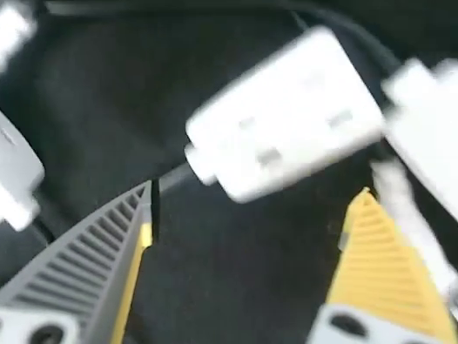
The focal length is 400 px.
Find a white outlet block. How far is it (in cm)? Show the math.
Location: (300, 111)
Opposite edges: (198, 174), (358, 76)
Size in the image = √((358 − 198)² + (174 − 76)²) = 188 px
Actual size ≈ 5.2 cm
Distance = focal length × actual size / size in the image = 400 × 5.2 / 188 = 11.1 cm
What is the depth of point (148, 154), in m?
0.13
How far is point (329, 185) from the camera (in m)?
0.13
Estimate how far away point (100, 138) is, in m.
0.13
